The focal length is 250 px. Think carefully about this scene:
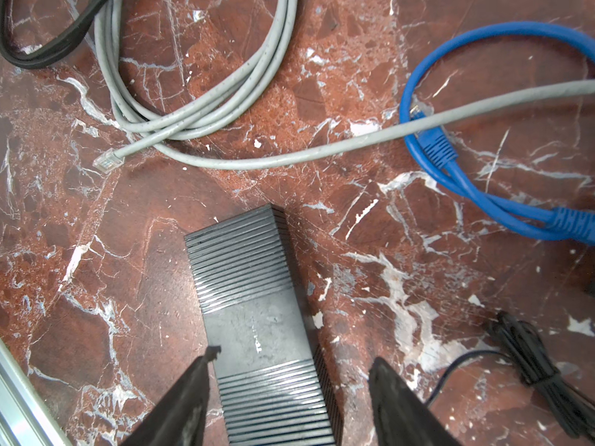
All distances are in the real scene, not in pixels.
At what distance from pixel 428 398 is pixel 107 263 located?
10.27 inches

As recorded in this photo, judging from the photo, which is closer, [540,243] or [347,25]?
[540,243]

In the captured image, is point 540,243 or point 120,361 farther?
point 120,361

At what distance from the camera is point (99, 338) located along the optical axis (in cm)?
20.9

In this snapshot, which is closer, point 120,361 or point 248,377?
point 248,377

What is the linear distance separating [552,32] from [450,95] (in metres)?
0.056

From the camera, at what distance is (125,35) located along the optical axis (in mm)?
227

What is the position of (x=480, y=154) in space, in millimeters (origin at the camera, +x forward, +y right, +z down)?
(158, 111, -39)

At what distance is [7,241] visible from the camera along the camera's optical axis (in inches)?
9.52

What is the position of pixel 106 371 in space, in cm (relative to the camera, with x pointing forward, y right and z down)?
(20.4, -16.2, 11.8)

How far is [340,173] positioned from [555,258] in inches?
5.04

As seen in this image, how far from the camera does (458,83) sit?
0.164 metres

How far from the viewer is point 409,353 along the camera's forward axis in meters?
0.158

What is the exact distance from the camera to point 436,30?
0.169m

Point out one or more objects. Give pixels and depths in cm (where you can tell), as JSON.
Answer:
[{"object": "switch", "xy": [247, 270], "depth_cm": 15.6}, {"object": "blue cable", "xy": [518, 28]}]

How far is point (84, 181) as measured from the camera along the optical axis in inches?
8.87

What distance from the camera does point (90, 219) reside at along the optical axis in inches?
8.68

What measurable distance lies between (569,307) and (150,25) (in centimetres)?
35.9
